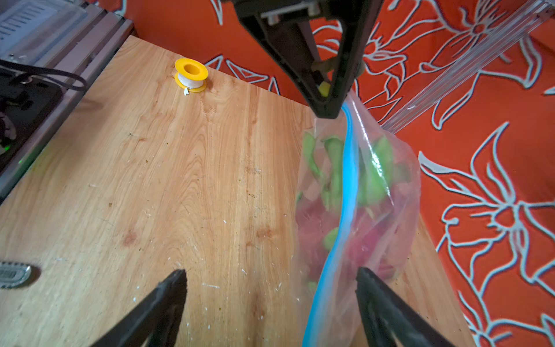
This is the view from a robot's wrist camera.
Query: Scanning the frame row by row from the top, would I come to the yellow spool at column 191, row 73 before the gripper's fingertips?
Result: Yes.
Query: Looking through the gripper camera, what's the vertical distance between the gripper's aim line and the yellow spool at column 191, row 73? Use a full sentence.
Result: According to the wrist camera, the yellow spool at column 191, row 73 sits relative to the claw's center line at 7.4cm up.
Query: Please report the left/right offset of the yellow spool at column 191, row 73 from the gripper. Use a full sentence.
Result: Seen from the wrist camera, the yellow spool at column 191, row 73 is offset from the fingertips by 16.0cm left.
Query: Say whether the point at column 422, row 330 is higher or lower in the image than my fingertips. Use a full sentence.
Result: In the image, the point at column 422, row 330 appears lower than the fingertips.
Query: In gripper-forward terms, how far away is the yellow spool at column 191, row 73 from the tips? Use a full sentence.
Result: The yellow spool at column 191, row 73 lies ahead of the gripper tips, along the gripper axis, by 35.4cm.
